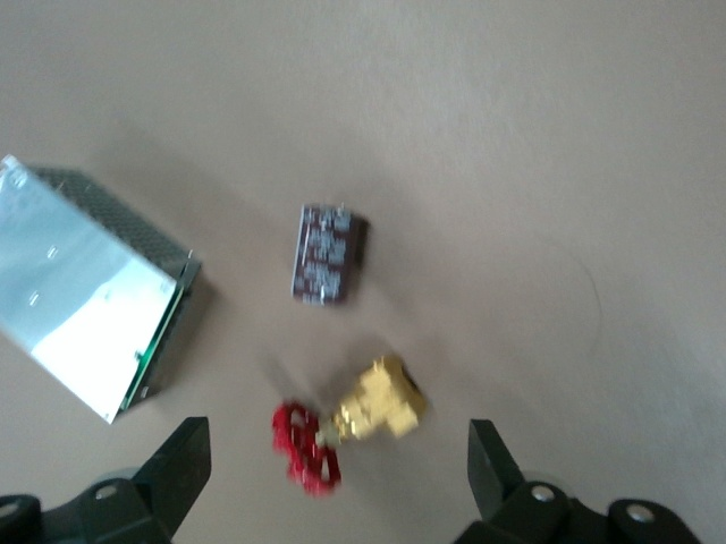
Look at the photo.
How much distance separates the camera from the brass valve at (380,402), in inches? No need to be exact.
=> It's roughly 9 inches from the lens.
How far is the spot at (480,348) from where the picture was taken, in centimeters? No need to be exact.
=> Around 22 centimeters.
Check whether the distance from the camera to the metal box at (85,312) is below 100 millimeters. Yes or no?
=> No
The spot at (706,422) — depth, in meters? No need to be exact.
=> Looks like 0.20 meters.
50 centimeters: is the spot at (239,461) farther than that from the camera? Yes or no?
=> No
